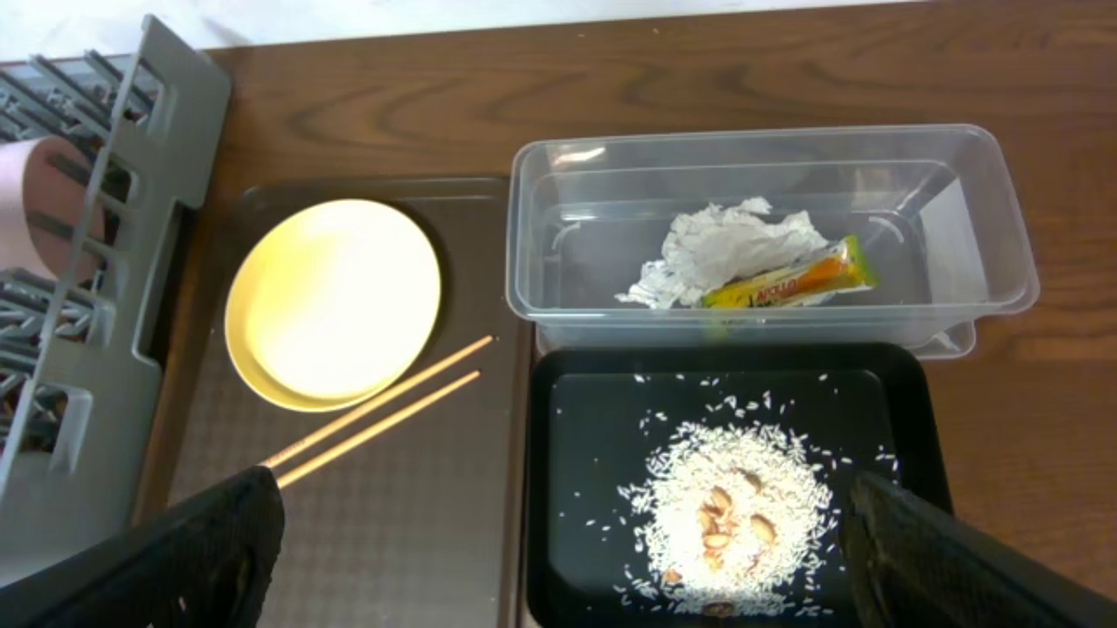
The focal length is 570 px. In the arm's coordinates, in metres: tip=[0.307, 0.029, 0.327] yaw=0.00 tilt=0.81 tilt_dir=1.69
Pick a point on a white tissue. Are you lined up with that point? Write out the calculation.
White tissue: at (723, 245)
Where the gripper would land, going straight down: (612, 530)
Error right in the image ≈ 0.092 m
Error up in the image ≈ 0.207 m
Image right, in the arm's axes = (cos(yaw), sin(yaw)) = (cos(0.00), sin(0.00)) = (1.000, 0.000)
Image up, in the arm's axes = (-sin(yaw), cos(yaw)) = (0.000, 1.000)
Move = error right × image right + error up × image up = 0.092 × (1.000, 0.000) + 0.207 × (0.000, 1.000) = (0.092, 0.207) m
Goal = tip + move = (0.307, 0.029) + (0.092, 0.207) = (0.399, 0.236) m
Length of the move = √(0.092² + 0.207²) = 0.227 m
Lined up (within 0.02 m)? 0.227 ≥ 0.02, so no
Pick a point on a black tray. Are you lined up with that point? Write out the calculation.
Black tray: at (863, 409)
Where the gripper would land, going straight down: (612, 530)
Error right in the image ≈ 0.184 m
Error up in the image ≈ 0.083 m
Image right, in the arm's axes = (cos(yaw), sin(yaw)) = (cos(0.00), sin(0.00)) = (1.000, 0.000)
Image up, in the arm's axes = (-sin(yaw), cos(yaw)) = (0.000, 1.000)
Move = error right × image right + error up × image up = 0.184 × (1.000, 0.000) + 0.083 × (0.000, 1.000) = (0.184, 0.083) m
Goal = tip + move = (0.307, 0.029) + (0.184, 0.083) = (0.491, 0.112) m
Length of the move = √(0.184² + 0.083²) = 0.202 m
Lined up (within 0.02 m)? 0.202 ≥ 0.02, so no
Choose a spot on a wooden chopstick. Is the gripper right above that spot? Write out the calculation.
Wooden chopstick: at (370, 433)
Where the gripper would land, going straight down: (612, 530)
Error right in the image ≈ -0.186 m
Error up in the image ≈ 0.068 m
Image right, in the arm's axes = (cos(yaw), sin(yaw)) = (cos(0.00), sin(0.00)) = (1.000, 0.000)
Image up, in the arm's axes = (-sin(yaw), cos(yaw)) = (0.000, 1.000)
Move = error right × image right + error up × image up = -0.186 × (1.000, 0.000) + 0.068 × (0.000, 1.000) = (-0.186, 0.068) m
Goal = tip + move = (0.307, 0.029) + (-0.186, 0.068) = (0.121, 0.097) m
Length of the move = √((-0.186)² + 0.068²) = 0.198 m
Lined up (within 0.02 m)? 0.198 ≥ 0.02, so no
